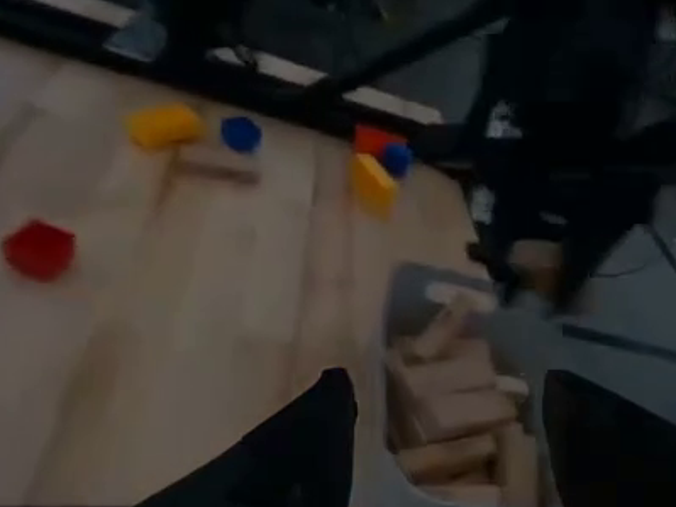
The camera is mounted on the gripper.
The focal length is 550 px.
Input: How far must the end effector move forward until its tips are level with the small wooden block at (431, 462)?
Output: I'd say 191 millimeters.
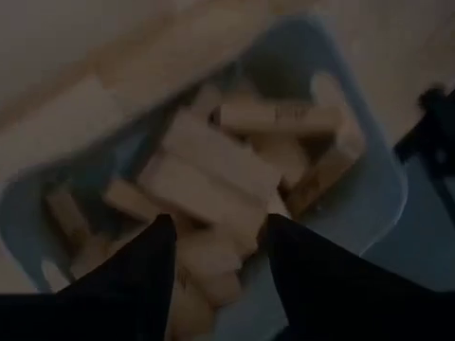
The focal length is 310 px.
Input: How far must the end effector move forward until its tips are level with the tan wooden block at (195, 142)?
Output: I'd say 72 millimeters.
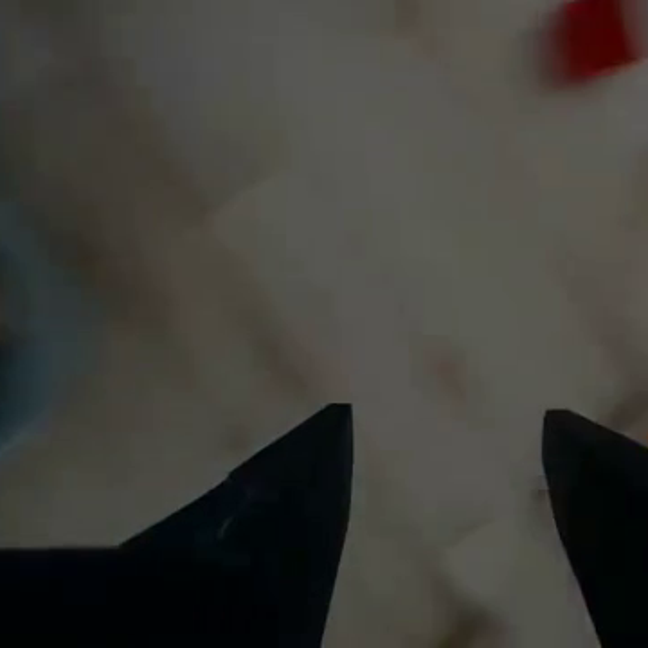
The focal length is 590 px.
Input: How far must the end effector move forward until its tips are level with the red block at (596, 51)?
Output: I'd say 174 millimeters.
